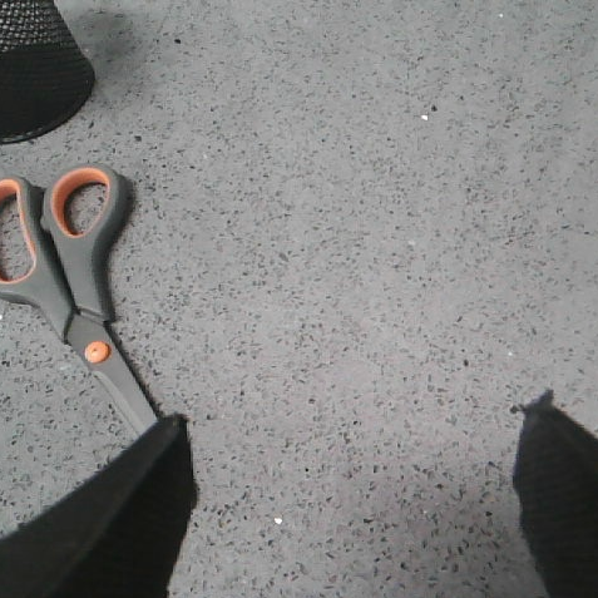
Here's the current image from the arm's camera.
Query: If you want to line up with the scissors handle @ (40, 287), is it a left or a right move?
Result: My answer: left.
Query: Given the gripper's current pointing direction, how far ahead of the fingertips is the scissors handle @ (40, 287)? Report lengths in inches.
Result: 6.8 in.
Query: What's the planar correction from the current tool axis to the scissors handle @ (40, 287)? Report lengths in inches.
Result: It's 5.7 in left and 1.2 in down.
